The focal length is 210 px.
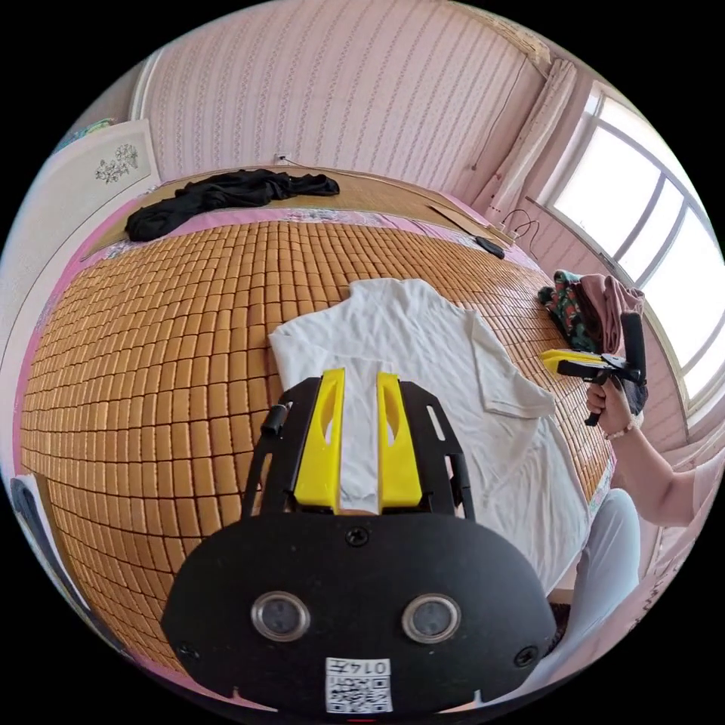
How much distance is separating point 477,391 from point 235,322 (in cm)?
42.0

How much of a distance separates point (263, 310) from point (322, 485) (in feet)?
1.092

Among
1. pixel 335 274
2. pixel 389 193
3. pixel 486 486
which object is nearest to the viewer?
pixel 486 486

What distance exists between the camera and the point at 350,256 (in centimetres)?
46.4

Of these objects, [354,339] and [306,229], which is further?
[306,229]

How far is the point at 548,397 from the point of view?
0.357m

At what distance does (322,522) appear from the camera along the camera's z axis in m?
0.049

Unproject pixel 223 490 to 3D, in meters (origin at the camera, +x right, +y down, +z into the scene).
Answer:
(-0.158, 0.135, 0.185)

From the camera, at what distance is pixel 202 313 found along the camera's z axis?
29.2 cm

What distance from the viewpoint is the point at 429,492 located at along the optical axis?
0.062m

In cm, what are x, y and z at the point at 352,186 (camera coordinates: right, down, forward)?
(-7.0, -96.9, 87.8)

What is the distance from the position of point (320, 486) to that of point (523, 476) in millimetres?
381

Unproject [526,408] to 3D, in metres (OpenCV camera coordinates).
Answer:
(0.311, 0.076, 0.341)

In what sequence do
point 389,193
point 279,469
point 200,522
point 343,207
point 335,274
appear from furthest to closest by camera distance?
point 389,193
point 343,207
point 335,274
point 200,522
point 279,469

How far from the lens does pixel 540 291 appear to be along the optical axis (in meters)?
0.662

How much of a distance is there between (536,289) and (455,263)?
0.526 m

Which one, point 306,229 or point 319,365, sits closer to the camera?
point 319,365

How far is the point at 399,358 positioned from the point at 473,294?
0.359 metres

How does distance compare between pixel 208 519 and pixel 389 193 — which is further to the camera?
pixel 389 193

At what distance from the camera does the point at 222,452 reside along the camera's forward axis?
0.205 meters

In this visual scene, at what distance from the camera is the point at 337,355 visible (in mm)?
310

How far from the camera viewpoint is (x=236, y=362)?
0.869 ft

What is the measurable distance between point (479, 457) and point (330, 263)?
1.523ft
